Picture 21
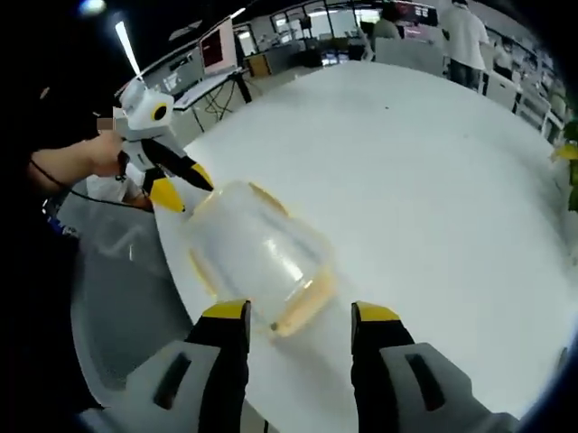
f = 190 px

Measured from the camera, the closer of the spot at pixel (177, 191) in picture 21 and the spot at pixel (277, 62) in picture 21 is the spot at pixel (177, 191) in picture 21.
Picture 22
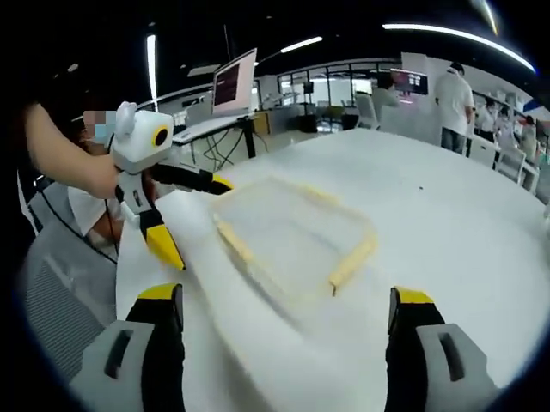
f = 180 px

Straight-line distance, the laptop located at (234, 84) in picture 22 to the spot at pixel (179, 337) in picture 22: 734 mm.
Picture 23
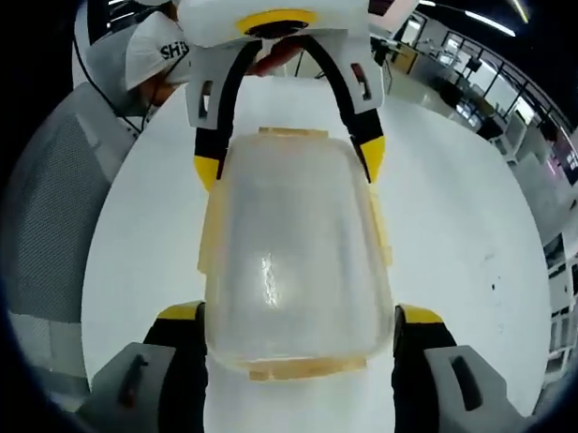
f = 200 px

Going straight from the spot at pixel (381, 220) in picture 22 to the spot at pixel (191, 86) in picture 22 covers 5875 mm.
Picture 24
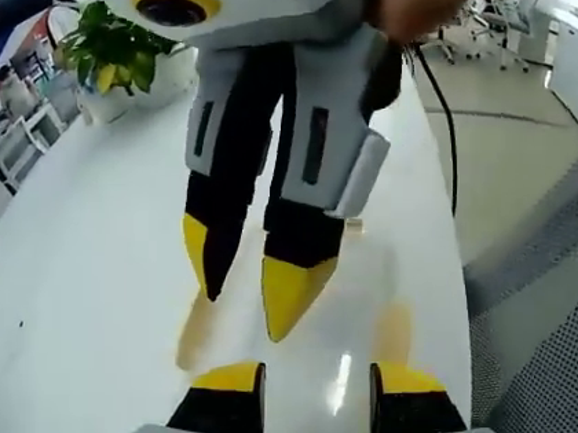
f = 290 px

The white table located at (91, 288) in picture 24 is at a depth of 309 mm.
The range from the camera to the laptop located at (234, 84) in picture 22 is 552 mm.
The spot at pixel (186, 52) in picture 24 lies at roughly 550 mm from the camera.
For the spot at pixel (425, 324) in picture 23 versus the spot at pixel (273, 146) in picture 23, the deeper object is the spot at pixel (273, 146) in picture 23.
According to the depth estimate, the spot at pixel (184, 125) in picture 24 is 518 mm from the camera.
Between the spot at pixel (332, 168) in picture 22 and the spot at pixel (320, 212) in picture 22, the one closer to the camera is the spot at pixel (320, 212) in picture 22.
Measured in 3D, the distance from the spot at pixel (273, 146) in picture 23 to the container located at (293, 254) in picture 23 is 87 mm.
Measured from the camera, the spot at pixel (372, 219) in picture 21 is 237 mm away.
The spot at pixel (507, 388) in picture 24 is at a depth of 148 mm.
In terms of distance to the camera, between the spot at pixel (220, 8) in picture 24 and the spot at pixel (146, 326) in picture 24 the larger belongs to the spot at pixel (146, 326) in picture 24.
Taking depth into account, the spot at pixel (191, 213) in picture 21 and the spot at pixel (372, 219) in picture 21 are 328 mm apart.
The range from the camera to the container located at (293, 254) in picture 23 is 121 mm.
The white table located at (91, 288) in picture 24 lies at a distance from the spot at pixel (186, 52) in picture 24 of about 513 mm.
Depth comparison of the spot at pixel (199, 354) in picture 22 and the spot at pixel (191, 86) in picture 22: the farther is the spot at pixel (191, 86) in picture 22.
